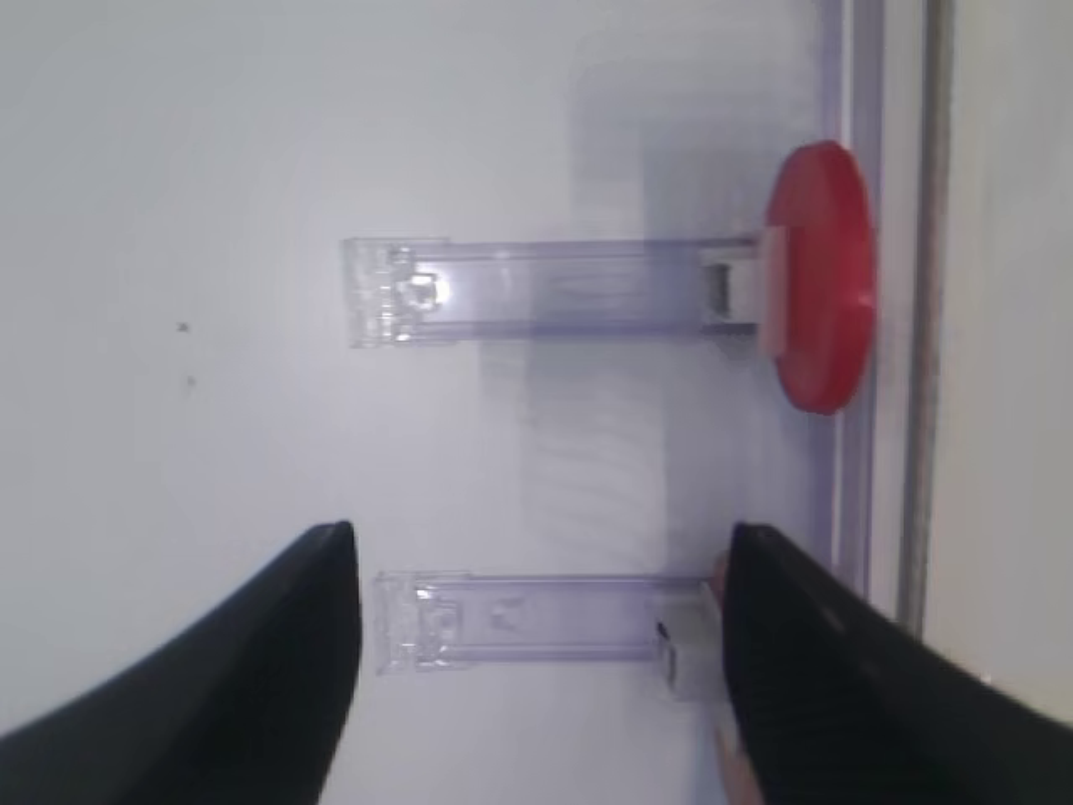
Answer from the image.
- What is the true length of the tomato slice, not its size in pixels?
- close to 7.8 centimeters
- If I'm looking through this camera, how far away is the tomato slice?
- That's 22.5 centimeters.
